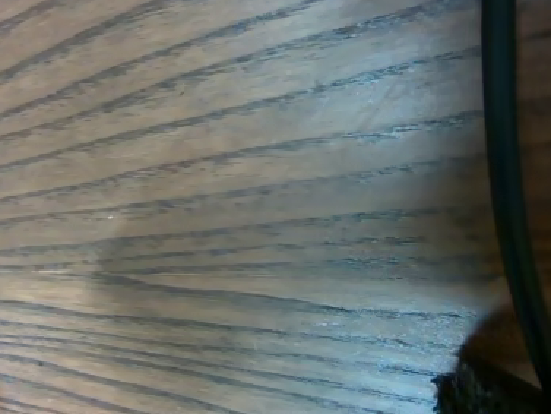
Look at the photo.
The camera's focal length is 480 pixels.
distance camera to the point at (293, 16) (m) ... 0.090
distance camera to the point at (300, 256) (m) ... 0.106
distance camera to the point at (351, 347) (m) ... 0.109
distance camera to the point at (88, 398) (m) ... 0.146
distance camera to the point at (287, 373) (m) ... 0.118
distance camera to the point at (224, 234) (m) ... 0.111
